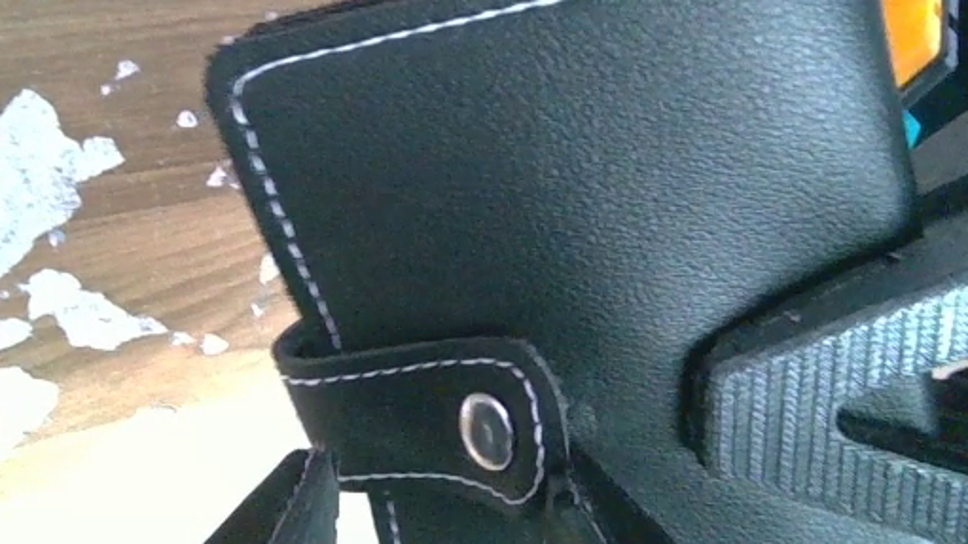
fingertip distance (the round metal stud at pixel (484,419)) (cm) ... 1.9
